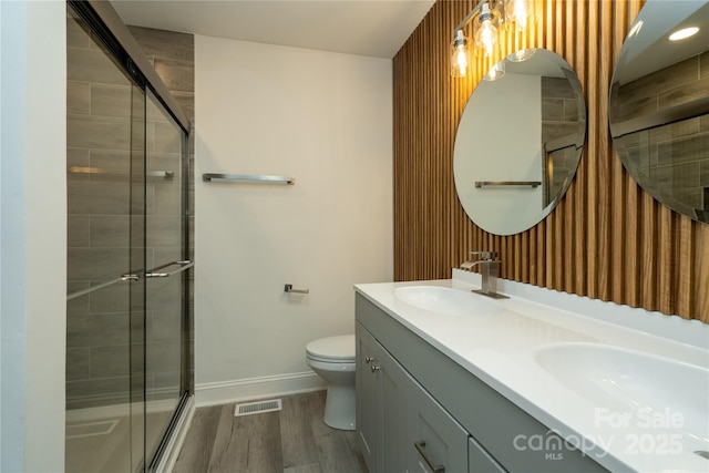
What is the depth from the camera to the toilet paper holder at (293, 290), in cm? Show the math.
Edges: (284, 288), (309, 289)
True size across the view ≈ 18.0 cm
Size in pixels = √((309 − 284)² + (289 − 288)²) = 25 px
Focal length ≈ 320 px
Distance from the camera = focal length × true size / size in pixels = 320 × 18.0 / 25 = 230.4 cm
